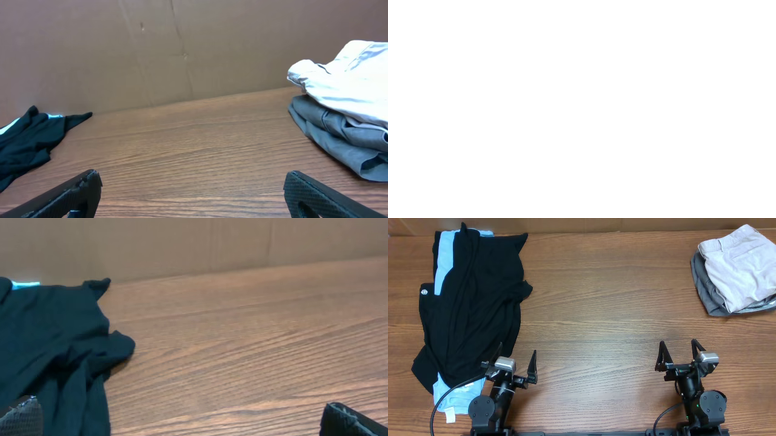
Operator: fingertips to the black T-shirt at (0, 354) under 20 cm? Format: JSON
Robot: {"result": false}
